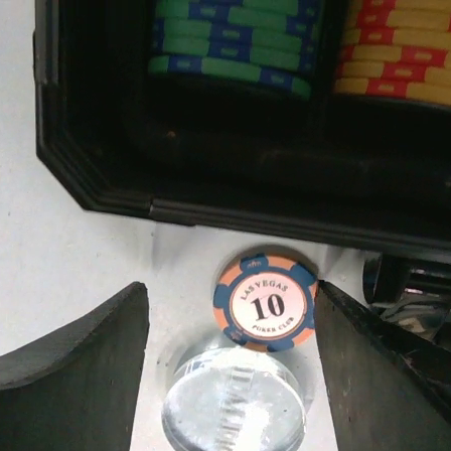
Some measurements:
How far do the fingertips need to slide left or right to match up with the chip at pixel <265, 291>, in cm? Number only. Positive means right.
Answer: 1.2
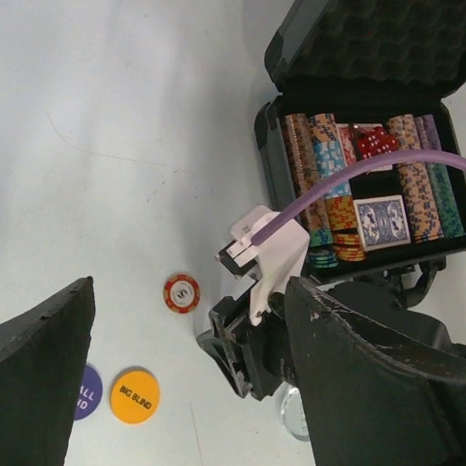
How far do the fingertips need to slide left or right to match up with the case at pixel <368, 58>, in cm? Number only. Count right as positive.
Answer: 20.6
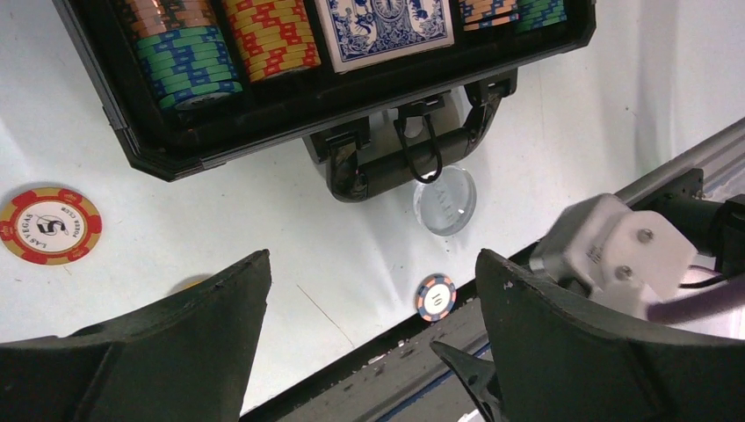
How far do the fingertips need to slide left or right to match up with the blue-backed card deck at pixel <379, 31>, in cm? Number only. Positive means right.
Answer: 0.4
